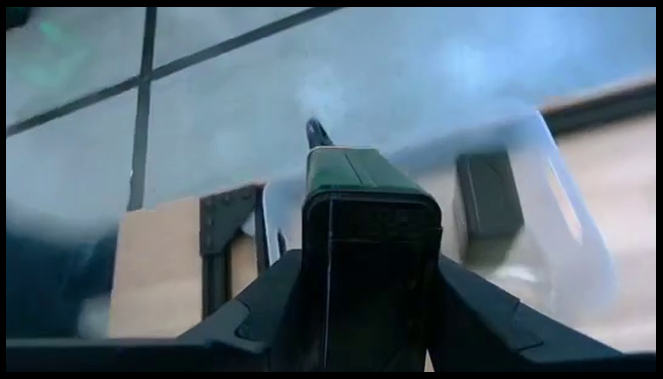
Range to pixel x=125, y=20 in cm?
212.1 cm
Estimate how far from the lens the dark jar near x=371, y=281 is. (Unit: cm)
8.6 cm
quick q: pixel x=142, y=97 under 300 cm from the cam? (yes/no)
Yes
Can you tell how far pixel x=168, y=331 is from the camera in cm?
35.2 cm
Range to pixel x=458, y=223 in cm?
28.4 cm
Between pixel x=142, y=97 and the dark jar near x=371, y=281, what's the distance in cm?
201.1 cm
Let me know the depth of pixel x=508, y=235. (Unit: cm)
23.4 cm
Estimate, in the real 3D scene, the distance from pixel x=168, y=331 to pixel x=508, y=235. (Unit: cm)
30.0 cm
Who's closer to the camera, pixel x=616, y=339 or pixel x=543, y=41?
Pixel x=616, y=339
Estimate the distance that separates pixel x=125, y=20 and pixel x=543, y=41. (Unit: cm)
203.5 cm
